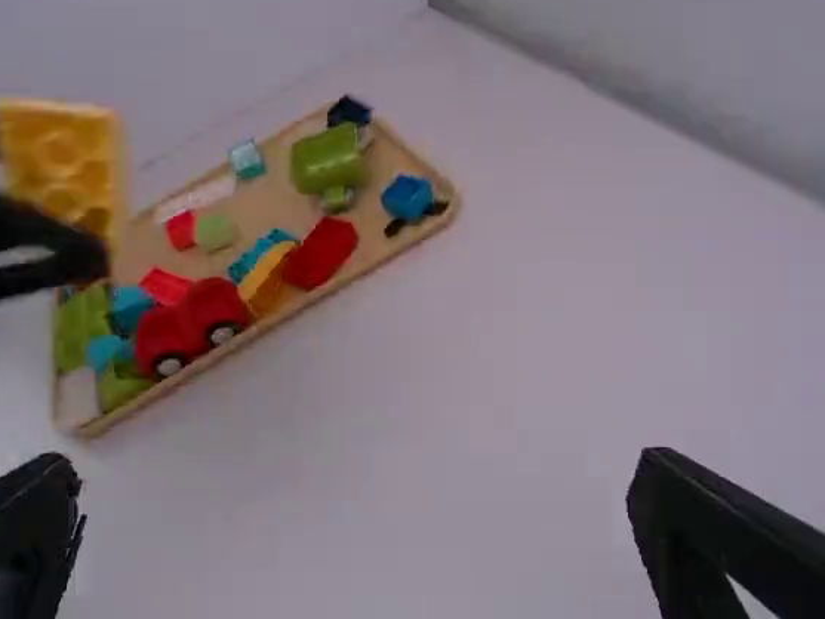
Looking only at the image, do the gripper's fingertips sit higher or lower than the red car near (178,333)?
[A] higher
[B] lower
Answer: B
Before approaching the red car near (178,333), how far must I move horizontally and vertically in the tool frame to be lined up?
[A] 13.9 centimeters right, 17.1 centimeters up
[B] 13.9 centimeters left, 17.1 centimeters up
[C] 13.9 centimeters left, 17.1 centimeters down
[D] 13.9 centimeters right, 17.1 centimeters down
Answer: C
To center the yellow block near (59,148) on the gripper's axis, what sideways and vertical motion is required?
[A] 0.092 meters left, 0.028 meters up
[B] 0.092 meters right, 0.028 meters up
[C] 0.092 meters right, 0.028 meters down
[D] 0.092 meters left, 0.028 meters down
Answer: A
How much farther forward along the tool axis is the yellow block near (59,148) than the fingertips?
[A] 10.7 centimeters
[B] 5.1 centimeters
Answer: A
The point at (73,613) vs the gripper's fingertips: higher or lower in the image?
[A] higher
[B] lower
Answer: B
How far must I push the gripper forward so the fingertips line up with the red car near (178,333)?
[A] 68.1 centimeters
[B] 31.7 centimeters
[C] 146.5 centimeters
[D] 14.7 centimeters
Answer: B
